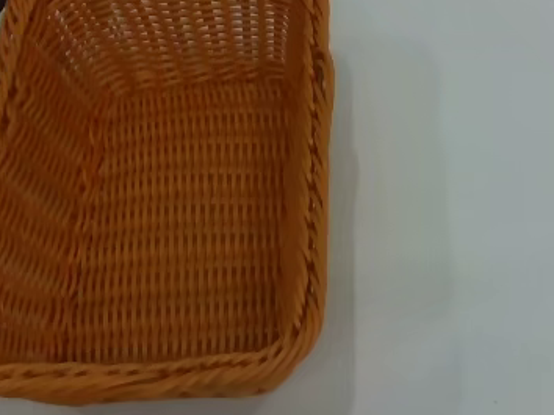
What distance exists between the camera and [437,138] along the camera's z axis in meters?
0.605

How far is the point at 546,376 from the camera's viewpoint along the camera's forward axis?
0.497 m

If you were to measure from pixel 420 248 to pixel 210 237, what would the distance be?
0.127 meters

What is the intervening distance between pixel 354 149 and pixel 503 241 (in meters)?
0.117

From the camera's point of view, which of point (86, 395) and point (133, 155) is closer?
point (86, 395)

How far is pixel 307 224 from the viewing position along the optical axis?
0.476m

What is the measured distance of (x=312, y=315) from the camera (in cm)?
43.8

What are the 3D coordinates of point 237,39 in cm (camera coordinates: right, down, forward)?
(-2.6, -11.1, 64.1)

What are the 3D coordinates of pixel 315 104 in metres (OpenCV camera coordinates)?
(0.021, -0.057, 0.525)

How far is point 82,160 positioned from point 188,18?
0.115m

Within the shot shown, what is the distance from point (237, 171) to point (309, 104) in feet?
0.321

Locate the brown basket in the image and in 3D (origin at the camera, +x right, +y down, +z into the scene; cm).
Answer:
(140, 185), at (-8.6, -1.4, 61.2)

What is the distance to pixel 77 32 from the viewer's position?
0.636 meters

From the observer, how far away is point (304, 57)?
55.0cm

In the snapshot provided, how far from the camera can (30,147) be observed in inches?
22.83

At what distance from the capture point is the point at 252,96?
0.643 m

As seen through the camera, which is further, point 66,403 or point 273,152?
point 273,152

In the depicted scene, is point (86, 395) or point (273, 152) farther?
point (273, 152)
